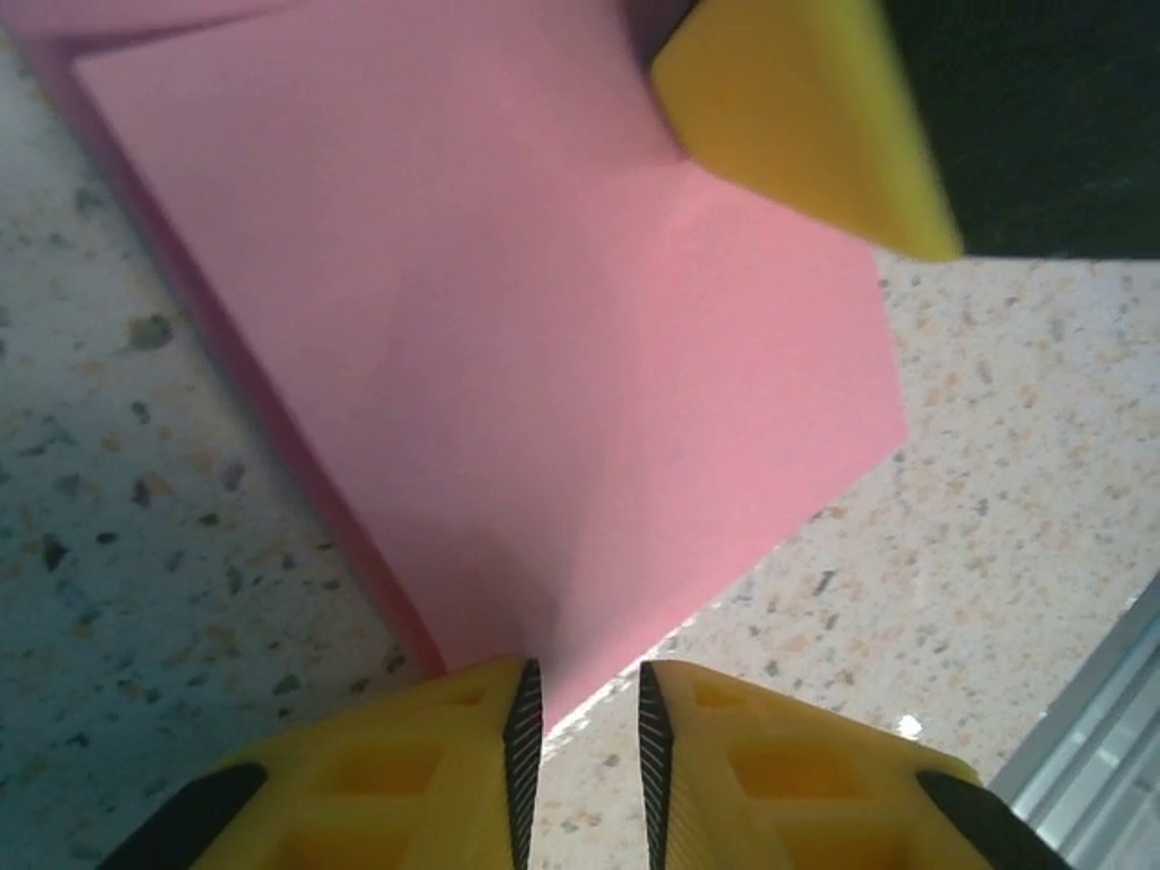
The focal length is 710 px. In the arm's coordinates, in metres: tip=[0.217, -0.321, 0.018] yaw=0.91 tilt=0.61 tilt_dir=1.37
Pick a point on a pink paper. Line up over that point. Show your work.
Pink paper: pixel (526, 345)
Where the gripper would land: (556, 662)
Error right in the picture ≈ -0.004 m
Error up in the picture ≈ 0.045 m
Picture right, in the arm's axes = (cos(yaw), sin(yaw)) = (cos(0.91), sin(0.91)) = (0.614, 0.790)
Picture up, in the arm's axes = (-sin(yaw), cos(yaw)) = (-0.790, 0.614)
Move = error right * picture right + error up * picture up = -0.004 * (0.614, 0.790) + 0.045 * (-0.790, 0.614) = (-0.038, 0.024) m
Goal = tip + move = (0.217, -0.321) + (-0.038, 0.024) = (0.179, -0.297) m
Distance to move = sqrt((-0.038)^2 + 0.024^2) = 0.045 m
Lined up already (within 0.02 m)? 0.045 >= 0.02, so no
